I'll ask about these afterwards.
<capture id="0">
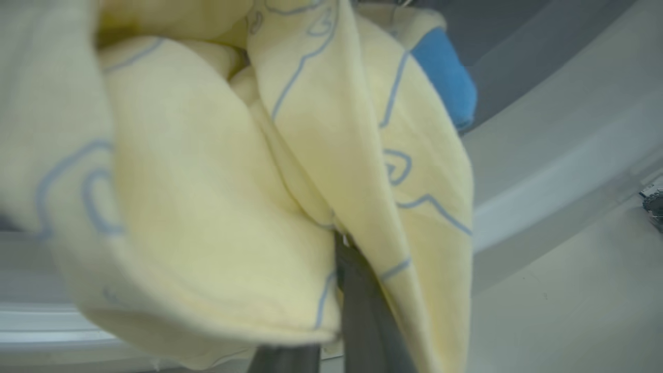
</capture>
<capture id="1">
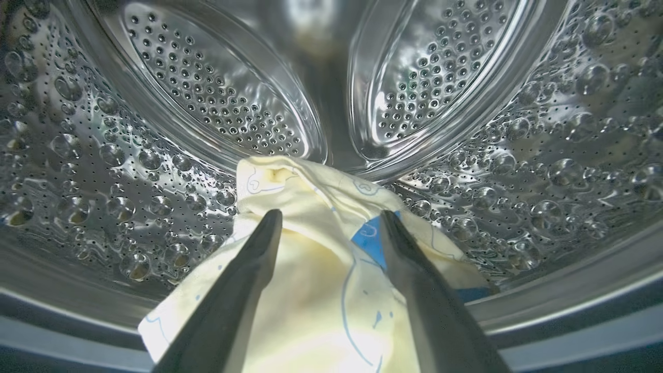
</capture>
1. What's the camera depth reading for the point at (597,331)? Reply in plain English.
That's 11 cm.
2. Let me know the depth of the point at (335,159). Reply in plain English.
Close to 39 cm.
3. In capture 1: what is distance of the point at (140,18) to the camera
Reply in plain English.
It's 26 cm away.
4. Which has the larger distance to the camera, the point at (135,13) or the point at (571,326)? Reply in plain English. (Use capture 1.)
The point at (135,13) sits farther back.
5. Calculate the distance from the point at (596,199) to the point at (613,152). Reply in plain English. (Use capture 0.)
Around 4 cm, point to point.
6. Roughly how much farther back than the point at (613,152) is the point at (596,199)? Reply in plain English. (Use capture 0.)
By about 2 cm.
